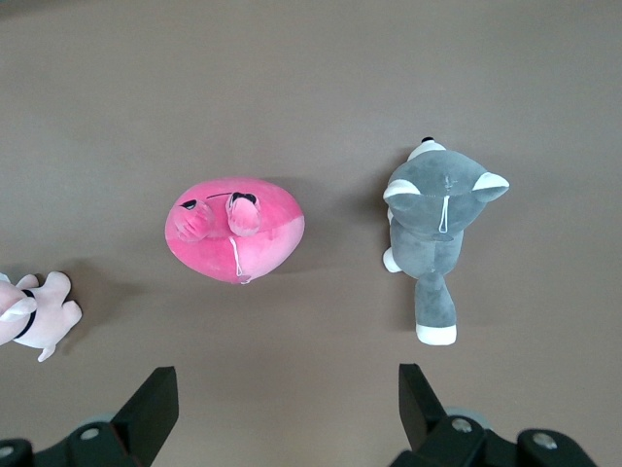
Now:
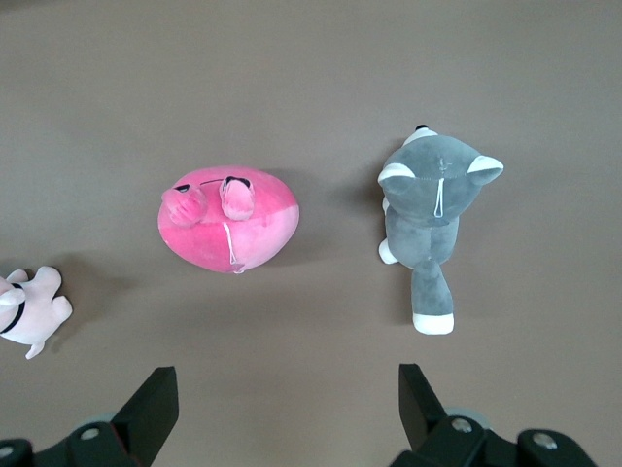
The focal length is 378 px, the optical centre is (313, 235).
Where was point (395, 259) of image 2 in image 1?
[399, 268]
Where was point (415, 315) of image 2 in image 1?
[418, 326]
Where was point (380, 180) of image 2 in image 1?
[386, 197]
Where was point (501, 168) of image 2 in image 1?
[506, 186]
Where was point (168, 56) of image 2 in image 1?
[173, 64]
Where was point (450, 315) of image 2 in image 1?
[453, 327]
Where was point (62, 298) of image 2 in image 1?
[72, 302]
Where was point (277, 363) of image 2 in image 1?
[282, 367]
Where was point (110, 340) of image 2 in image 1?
[119, 343]
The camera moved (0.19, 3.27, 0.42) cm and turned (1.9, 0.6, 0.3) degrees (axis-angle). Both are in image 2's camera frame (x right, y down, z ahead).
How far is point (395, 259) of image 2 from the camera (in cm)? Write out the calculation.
In image 1: (399, 268)
Lens distortion: small
With the camera's turn undone = (399, 268) rotated by (-1.9, -0.6, -0.3) degrees = (395, 280)
Parallax in y = 280 - 259 = 21 px
Pixels from centre = 280 - 235 = 45 px
Depth = (focal length * move down - pixels from centre * move ahead) / parallax = (378 * 3.27 - 45 * 0.42) / 21 = (1236.06 - 18.9) / 21 = 1217.16 / 21 = 58.0 cm
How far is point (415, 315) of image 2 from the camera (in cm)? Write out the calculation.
In image 1: (418, 326)
Lens distortion: small
With the camera's turn undone = (418, 326) rotated by (-1.9, -0.6, -0.3) degrees = (415, 339)
Parallax in y = 339 - 315 = 24 px
Pixels from centre = 339 - 235 = 104 px
Depth = (focal length * move down - pixels from centre * move ahead) / parallax = (378 * 3.27 - 104 * 0.42) / 24 = (1236.06 - 43.68) / 24 = 1192.38 / 24 = 49.7 cm
